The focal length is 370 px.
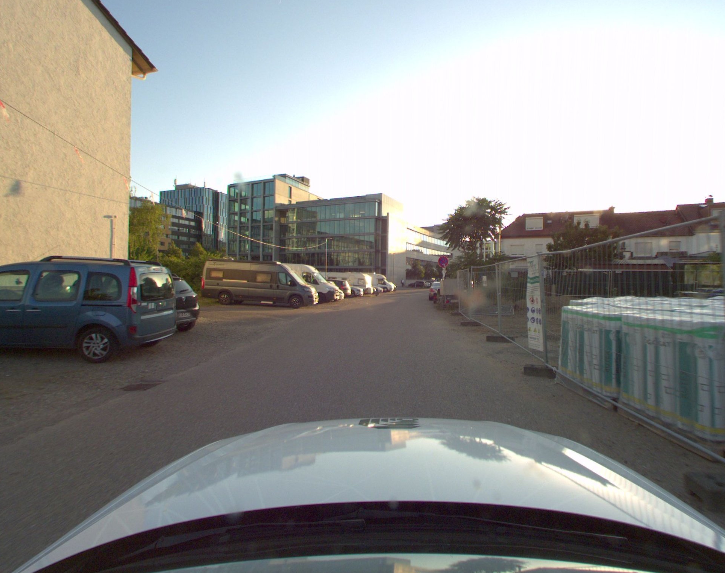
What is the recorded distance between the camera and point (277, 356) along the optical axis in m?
7.51

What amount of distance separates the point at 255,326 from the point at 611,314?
1021 centimetres

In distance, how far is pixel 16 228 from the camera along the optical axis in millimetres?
11351

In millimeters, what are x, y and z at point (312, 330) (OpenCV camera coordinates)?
(-1499, 1328, 11369)

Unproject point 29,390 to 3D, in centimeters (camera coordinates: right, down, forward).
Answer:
(-448, 138, 526)

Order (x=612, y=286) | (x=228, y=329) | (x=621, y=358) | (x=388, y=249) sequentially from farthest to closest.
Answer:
(x=388, y=249) → (x=612, y=286) → (x=228, y=329) → (x=621, y=358)

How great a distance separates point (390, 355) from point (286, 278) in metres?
14.1

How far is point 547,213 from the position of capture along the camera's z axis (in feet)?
128

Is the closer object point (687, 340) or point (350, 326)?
point (687, 340)

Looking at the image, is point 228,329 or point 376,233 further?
point 376,233

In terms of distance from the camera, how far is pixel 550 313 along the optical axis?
5.31 metres

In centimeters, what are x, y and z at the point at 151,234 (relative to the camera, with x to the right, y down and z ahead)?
(-1730, -428, 3132)

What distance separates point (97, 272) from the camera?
685cm

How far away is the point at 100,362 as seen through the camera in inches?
265

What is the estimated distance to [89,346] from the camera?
22.5 feet

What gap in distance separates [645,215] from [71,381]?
43834 millimetres

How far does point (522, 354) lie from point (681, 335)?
4.27 metres

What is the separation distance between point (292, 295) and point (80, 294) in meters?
14.1

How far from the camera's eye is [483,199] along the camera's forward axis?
19481 mm

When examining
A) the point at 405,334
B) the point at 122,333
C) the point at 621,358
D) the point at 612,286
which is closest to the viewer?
the point at 621,358

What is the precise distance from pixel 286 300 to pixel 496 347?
14.3 metres

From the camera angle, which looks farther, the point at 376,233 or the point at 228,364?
the point at 376,233

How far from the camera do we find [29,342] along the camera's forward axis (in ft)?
22.6
